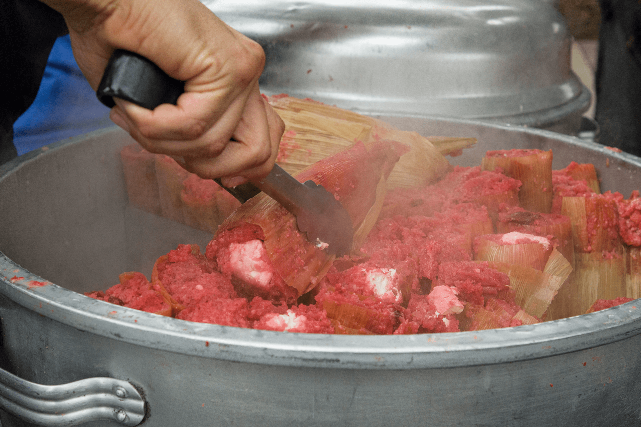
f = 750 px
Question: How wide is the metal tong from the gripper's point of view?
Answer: 4.0 centimeters

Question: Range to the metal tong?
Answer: 48.8 centimeters

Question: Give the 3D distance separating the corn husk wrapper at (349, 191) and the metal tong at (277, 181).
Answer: 10.6 centimeters

